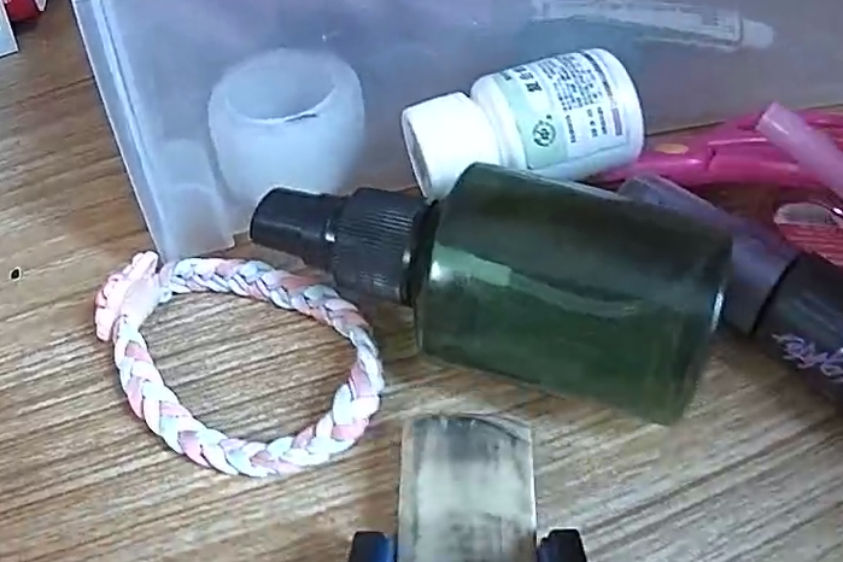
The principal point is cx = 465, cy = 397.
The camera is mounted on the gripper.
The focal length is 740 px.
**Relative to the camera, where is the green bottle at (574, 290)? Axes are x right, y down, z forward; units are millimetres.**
18, -14, 125

